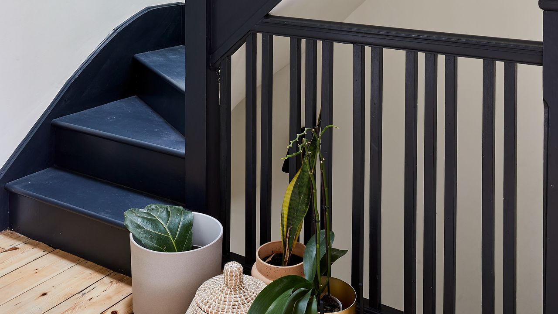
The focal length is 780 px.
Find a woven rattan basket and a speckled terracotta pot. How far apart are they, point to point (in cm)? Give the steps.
Woven rattan basket: at (226, 292), depth ~ 217.5 cm
Speckled terracotta pot: at (275, 270), depth ~ 230.0 cm
Offset across the image ~ 14.3 cm
Depth offset = 230.0 - 217.5 = 12.5 cm
Distance = sqrt(offset across the image**2 + depth offset**2) = sqrt(14.3**2 + 12.5**2) = 19.0 cm
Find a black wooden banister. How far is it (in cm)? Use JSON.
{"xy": [406, 39], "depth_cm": 216.9}
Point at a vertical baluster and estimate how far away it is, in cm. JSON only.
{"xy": [358, 167], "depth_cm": 233.5}
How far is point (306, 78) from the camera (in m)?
2.373
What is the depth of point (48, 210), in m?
2.802
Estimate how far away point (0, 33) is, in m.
2.816
